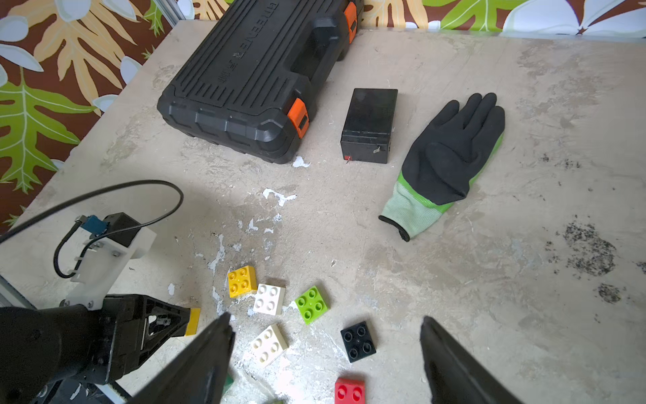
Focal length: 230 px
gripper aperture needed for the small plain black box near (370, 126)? 6.8 centimetres.
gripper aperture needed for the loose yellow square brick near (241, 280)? 3.8 centimetres.
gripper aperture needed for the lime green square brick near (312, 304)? 3.3 centimetres.
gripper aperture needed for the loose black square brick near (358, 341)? 3.2 centimetres.
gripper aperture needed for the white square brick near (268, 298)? 3.5 centimetres.
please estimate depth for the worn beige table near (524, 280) 26.4 centimetres.
